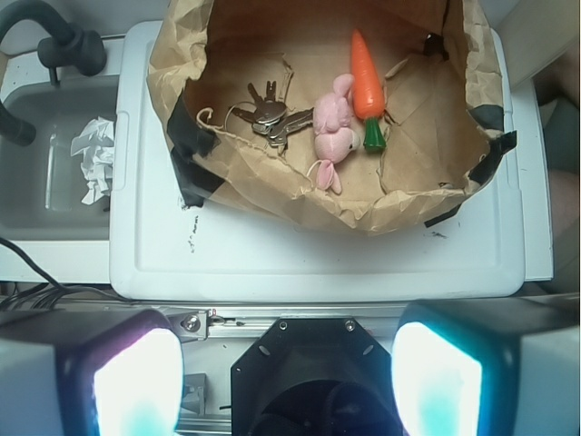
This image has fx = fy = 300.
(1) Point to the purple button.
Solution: not in view
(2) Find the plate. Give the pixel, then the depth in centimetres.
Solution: not in this picture
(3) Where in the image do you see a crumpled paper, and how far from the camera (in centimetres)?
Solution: 95,159, 32.4 centimetres
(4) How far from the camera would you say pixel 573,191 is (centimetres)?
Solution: 29.1
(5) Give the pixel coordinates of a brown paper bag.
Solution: 363,213
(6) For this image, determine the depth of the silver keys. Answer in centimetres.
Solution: 29.4
